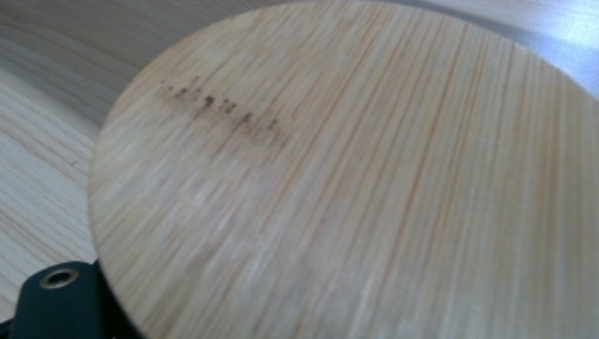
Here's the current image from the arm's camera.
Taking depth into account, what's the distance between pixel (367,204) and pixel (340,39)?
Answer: 4.7 cm
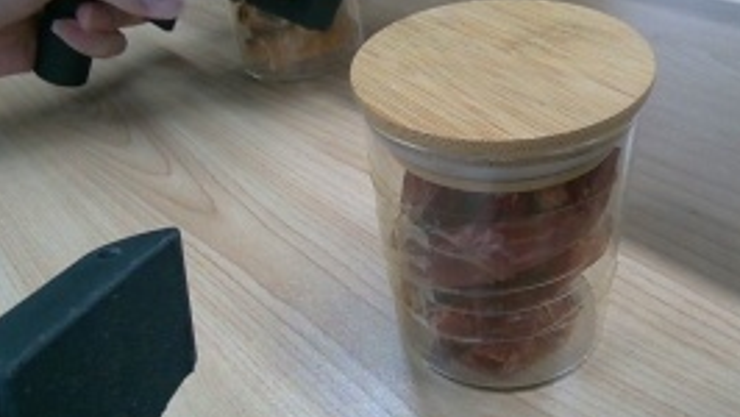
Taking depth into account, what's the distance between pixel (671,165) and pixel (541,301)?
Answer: 11.4 cm
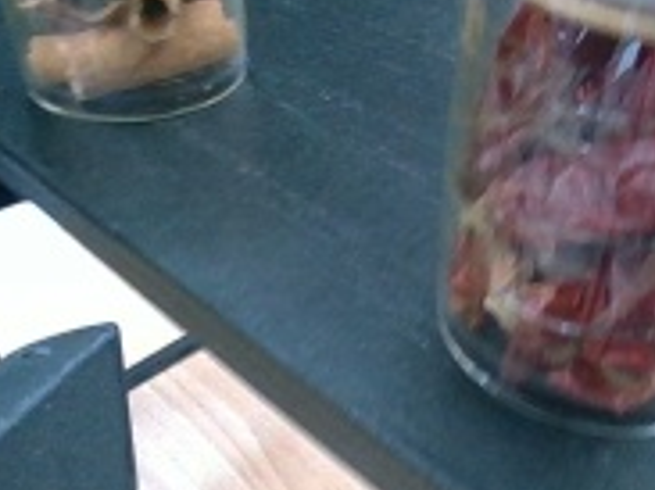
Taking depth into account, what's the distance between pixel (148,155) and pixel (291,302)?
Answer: 7.1 cm
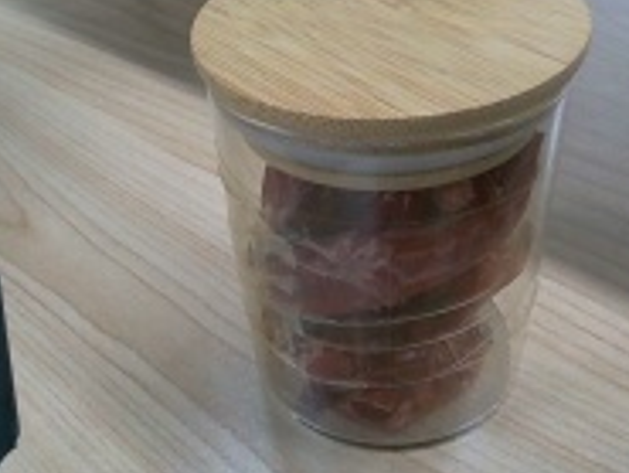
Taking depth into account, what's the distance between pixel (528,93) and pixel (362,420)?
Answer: 7.5 cm
